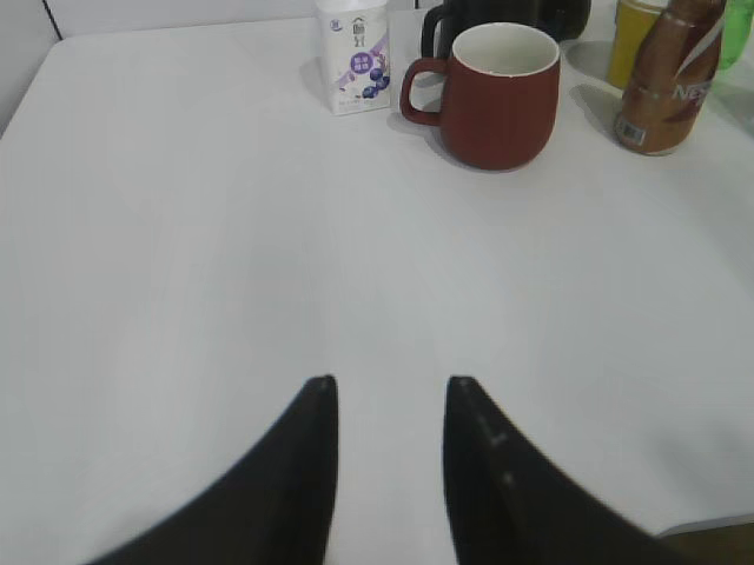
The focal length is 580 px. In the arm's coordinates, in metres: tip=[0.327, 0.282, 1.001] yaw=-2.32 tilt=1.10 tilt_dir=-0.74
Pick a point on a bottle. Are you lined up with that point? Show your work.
Bottle: pixel (679, 52)
Where the gripper would land if lowered straight down: below the picture
Gap right in the picture ≈ 0.202 m
Gap up in the picture ≈ 0.330 m
Picture right, in the arm's axes = (cos(yaw), sin(yaw)) = (cos(-2.32), sin(-2.32)) = (-0.681, -0.732)
Picture up, in the arm's axes = (-sin(yaw), cos(yaw)) = (0.732, -0.681)
Move = gap right × picture right + gap up × picture up = 0.202 × (-0.681, -0.732) + 0.330 × (0.732, -0.681) = (0.104, -0.373) m
Target = tip + move = (0.327, 0.282) + (0.104, -0.373) = (0.431, -0.091) m
Length of the move = √(0.104² + (-0.373)²) = 0.387 m
Lined up (within 0.02 m)? 0.387 ≥ 0.02, so no
